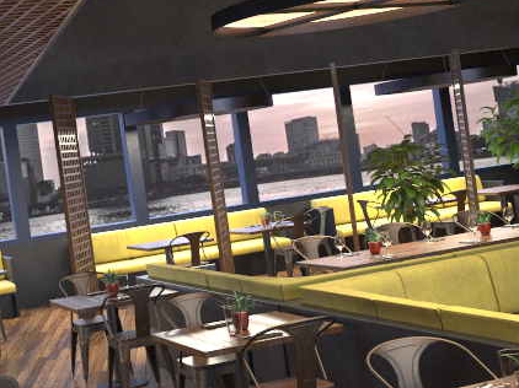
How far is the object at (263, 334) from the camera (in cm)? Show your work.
Opposite edges: (243, 338), (284, 333)
True size ≈ 24.3 cm
Size in pixels = √((284 - 243)² + (338 - 333)²) = 41 px
Focal length ≈ 1090 px
Depth = focal length · true size / size in pixels = 1090 · 24.3 / 41 = 646.0 cm
